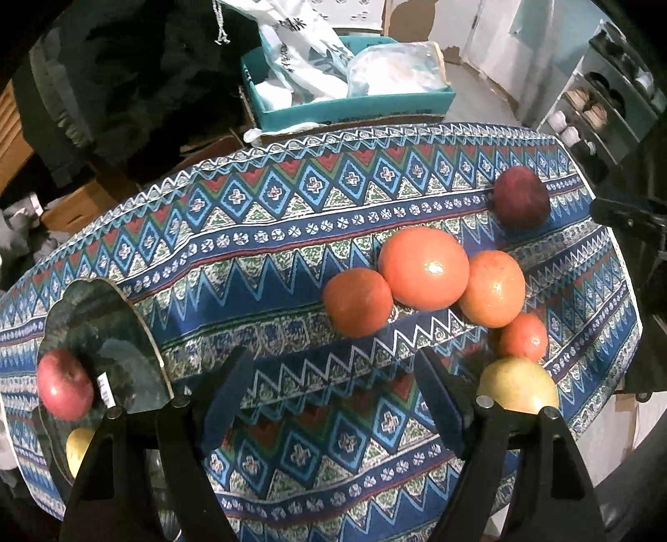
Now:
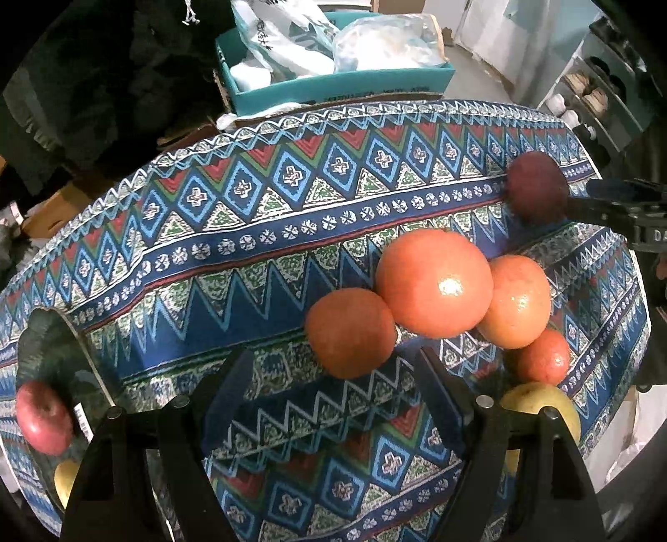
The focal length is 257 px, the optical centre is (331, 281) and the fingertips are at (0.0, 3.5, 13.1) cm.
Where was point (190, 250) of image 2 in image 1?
[232, 237]
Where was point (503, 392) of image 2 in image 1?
[486, 366]
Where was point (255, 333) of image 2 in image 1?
[282, 304]
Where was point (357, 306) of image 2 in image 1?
[363, 285]
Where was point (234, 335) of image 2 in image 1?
[265, 304]
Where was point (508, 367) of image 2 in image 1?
[492, 348]
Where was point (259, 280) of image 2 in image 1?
[287, 263]
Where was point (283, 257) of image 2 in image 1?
[306, 247]
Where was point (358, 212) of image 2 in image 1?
[366, 215]
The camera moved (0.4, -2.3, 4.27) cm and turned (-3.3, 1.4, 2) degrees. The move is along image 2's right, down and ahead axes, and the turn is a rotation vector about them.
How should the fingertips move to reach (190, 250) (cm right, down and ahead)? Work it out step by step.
In image 1: (232, 237)
Lens distortion: too large to triangulate
Depth by eye ≈ 14.3 cm
Right of the camera ≈ -8.9 cm
Down from the camera ≈ -1.9 cm
From the fingertips = (right, down, depth) − fingertips = (-8.9, -1.9, 14.3) − (0.0, 3.5, 13.1) = (-8.9, -5.4, 1.2) cm
Between the fingers? no
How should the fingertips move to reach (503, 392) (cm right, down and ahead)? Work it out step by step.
In image 1: (486, 366)
Lens distortion: too large to triangulate
Depth by eye ≈ 15.2 cm
Right of the camera ≈ 13.3 cm
Down from the camera ≈ 8.7 cm
From the fingertips = (right, down, depth) − fingertips = (13.3, 8.7, 15.2) − (0.0, 3.5, 13.1) = (13.3, 5.2, 2.1) cm
Between the fingers? no
